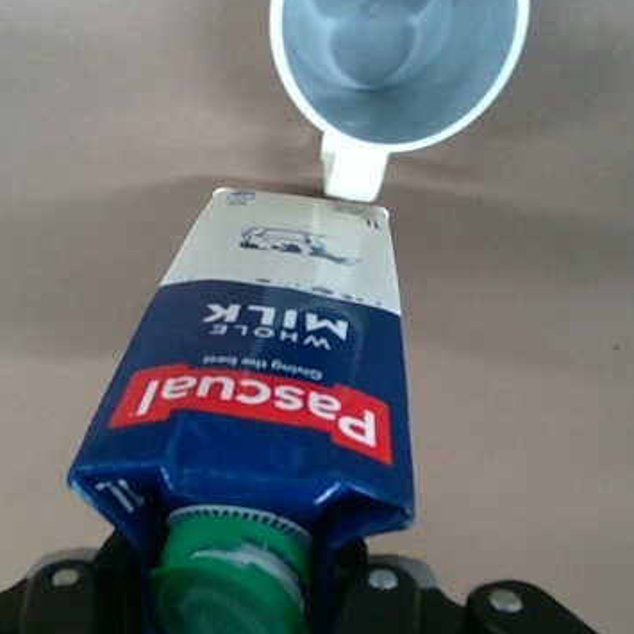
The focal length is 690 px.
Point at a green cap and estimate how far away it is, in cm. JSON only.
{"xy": [225, 586], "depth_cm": 11.3}
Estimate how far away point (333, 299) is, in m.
0.168
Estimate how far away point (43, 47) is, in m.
0.312
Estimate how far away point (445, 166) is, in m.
0.331
